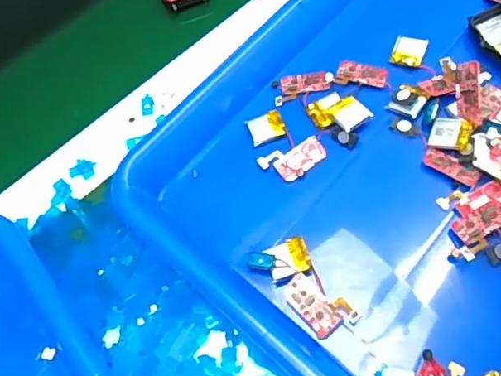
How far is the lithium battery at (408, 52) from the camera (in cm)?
33.3
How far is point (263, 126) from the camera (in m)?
0.317
